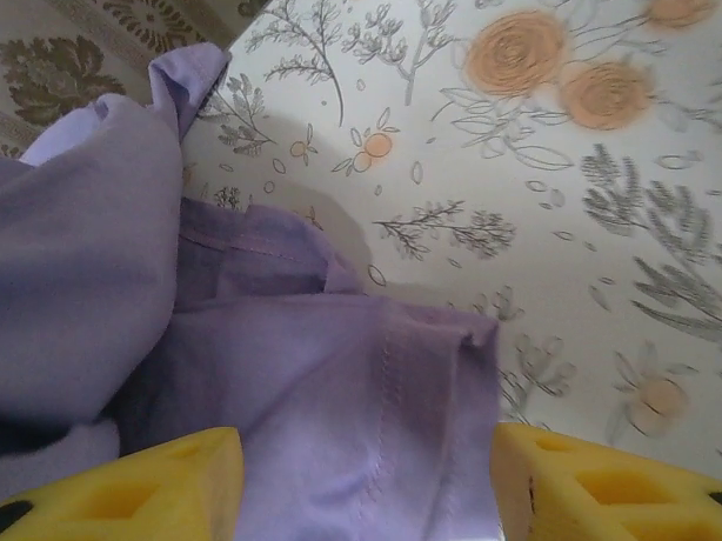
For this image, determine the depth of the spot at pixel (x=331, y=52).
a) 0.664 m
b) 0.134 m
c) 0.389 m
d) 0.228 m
d
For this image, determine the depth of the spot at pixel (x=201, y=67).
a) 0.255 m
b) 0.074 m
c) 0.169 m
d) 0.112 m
a
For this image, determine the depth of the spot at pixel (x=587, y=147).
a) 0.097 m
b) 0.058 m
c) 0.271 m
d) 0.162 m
d
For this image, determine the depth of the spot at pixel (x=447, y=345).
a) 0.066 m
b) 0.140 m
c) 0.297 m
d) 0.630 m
b
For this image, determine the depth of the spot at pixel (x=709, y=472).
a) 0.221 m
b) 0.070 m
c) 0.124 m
c
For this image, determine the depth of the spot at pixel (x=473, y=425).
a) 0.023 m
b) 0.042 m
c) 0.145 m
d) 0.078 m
c
